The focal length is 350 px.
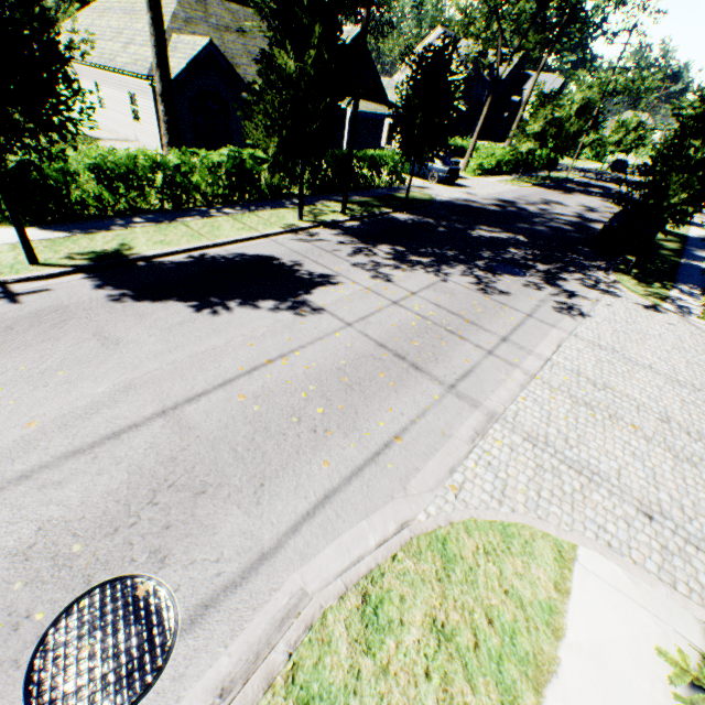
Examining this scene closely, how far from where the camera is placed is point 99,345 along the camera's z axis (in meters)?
6.35

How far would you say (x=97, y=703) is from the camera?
9.40 ft

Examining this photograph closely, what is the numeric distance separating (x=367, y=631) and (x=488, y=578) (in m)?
1.50

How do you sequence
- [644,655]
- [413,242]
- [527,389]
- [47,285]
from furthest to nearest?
1. [413,242]
2. [47,285]
3. [527,389]
4. [644,655]

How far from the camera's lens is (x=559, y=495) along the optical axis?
5.05 metres

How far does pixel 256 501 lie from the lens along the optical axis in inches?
174

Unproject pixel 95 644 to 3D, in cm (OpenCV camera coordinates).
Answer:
(-230, 261, 315)

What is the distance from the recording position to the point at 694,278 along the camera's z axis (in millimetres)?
14328

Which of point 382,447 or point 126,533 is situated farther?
point 382,447

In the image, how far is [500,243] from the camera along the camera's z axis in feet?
48.3

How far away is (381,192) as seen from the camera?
19172mm

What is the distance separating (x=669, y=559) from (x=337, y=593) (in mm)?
4319

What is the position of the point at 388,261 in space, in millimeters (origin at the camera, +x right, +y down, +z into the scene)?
(1165, -2957, 11469)

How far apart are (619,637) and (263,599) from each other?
147 inches

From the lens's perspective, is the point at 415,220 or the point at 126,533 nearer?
the point at 126,533

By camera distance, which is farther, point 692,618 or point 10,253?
point 10,253

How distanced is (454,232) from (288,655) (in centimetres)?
1514

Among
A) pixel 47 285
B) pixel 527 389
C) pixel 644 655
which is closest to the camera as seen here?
pixel 644 655

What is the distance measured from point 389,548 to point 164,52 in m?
17.0

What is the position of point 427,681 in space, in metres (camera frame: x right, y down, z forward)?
(0.68, 2.98, 3.19)

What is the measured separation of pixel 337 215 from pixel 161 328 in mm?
9678

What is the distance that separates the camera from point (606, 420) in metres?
6.49

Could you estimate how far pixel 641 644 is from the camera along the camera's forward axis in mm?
3662
